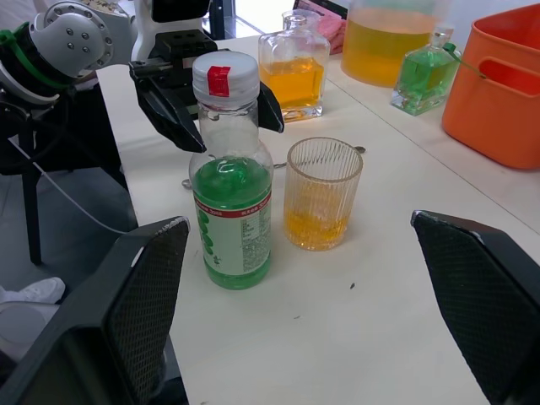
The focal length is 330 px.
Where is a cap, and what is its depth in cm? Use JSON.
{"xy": [225, 75], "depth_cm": 17.7}
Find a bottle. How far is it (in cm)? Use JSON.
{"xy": [231, 175], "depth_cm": 21.9}
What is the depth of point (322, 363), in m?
0.255
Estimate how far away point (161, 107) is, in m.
0.231
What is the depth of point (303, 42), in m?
0.449
